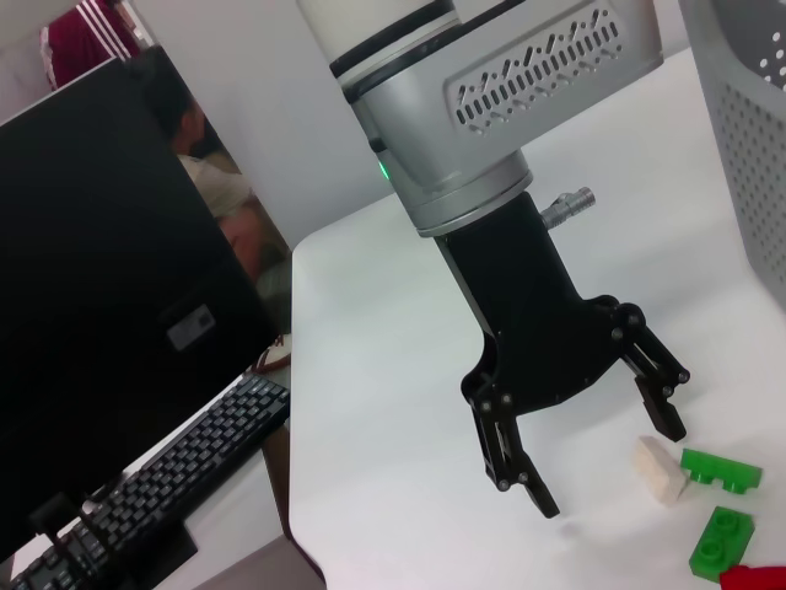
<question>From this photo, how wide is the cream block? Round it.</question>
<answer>2 cm</answer>
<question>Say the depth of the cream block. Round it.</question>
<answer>36 cm</answer>
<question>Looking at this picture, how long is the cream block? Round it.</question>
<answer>4 cm</answer>
